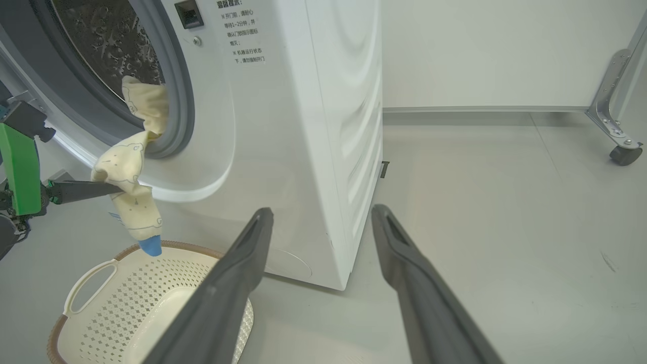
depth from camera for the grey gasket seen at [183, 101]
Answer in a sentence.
Looking through the camera, the grey gasket seen at [183, 101] is about 290mm away.
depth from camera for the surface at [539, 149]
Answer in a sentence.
Looking through the camera, the surface at [539, 149] is about 692mm away.
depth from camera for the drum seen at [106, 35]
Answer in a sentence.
Looking through the camera, the drum seen at [106, 35] is about 446mm away.
